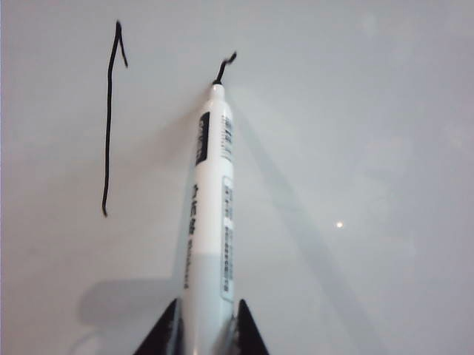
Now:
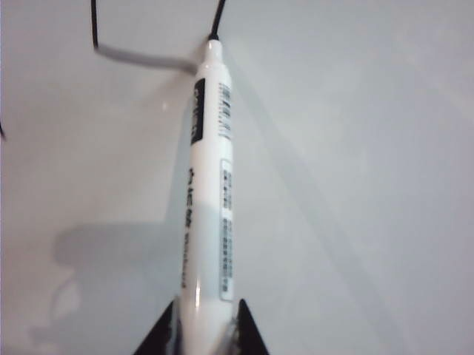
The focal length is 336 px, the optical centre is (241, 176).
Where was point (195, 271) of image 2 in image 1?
moved
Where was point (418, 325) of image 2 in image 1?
out of view
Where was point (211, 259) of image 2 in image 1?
moved
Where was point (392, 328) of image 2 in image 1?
out of view
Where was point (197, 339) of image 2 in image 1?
moved
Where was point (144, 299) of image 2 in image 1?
out of view
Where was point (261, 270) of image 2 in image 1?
out of view
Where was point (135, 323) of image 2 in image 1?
out of view
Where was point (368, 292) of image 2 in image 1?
out of view
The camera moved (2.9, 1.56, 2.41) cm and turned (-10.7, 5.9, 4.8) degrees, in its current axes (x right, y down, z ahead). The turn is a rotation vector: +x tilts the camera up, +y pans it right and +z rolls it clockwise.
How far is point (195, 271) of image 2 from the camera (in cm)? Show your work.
Same point in image 1: it moved, so can't triangulate
Estimated depth: about 9.1 cm
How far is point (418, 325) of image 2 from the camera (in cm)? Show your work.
Same point in image 1: out of view, so can't triangulate
Estimated depth: about 23.4 cm
